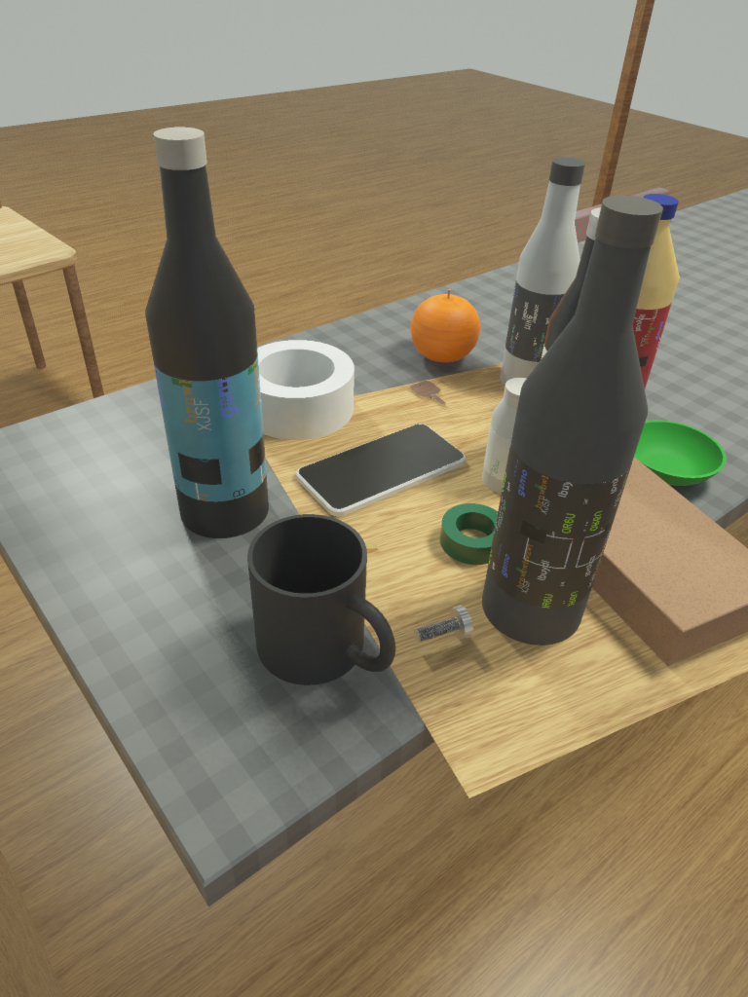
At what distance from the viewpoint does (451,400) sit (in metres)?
0.792

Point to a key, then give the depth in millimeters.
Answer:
[427, 391], 798 millimeters

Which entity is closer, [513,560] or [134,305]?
[513,560]

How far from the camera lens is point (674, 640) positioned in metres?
0.515

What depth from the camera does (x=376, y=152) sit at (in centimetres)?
405.3

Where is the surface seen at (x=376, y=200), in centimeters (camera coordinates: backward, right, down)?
(-344.4, 1.1, -138.4)

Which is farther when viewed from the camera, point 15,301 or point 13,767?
point 15,301

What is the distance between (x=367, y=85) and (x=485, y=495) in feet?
18.332

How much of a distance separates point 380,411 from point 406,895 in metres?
0.737

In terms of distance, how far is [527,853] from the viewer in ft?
3.721

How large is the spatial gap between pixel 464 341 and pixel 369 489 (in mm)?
249

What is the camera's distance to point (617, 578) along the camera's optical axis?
555 mm

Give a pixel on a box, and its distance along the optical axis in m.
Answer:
[672, 571], 0.550 m

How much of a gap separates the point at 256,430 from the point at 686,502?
1.163 feet

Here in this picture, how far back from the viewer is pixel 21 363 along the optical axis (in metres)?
2.199

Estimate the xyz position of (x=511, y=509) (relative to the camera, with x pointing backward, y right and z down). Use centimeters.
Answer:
(-48.6, 9.0, 0.7)

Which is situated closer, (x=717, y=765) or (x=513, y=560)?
(x=513, y=560)

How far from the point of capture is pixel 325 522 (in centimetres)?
50.9

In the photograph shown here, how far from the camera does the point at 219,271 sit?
1.622 feet
